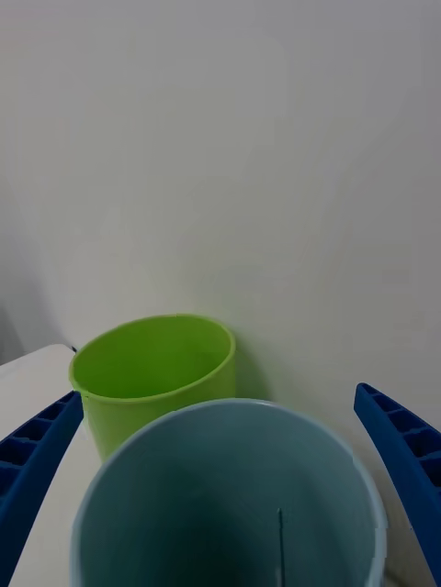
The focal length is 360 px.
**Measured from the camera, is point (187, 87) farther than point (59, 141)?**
no

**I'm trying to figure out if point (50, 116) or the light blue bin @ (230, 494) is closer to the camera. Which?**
light blue bin @ (230, 494)

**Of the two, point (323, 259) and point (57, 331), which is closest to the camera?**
point (323, 259)

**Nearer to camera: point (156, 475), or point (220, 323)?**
point (156, 475)

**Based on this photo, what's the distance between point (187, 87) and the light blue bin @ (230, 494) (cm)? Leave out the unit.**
35.6

